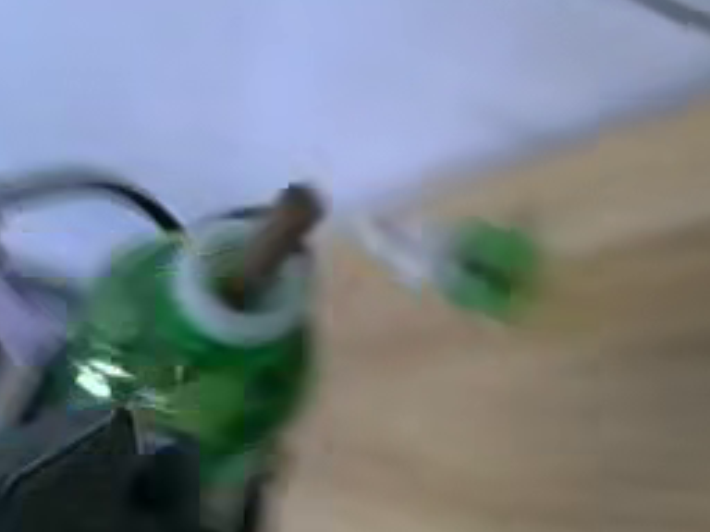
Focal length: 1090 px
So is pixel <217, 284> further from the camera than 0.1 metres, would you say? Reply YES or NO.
YES.
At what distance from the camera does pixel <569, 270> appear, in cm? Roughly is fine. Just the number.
46
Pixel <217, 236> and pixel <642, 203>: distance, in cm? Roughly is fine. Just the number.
25
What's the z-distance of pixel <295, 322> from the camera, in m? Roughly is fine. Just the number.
0.23
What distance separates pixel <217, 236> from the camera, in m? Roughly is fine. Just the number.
0.23
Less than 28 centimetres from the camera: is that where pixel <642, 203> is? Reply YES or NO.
NO.
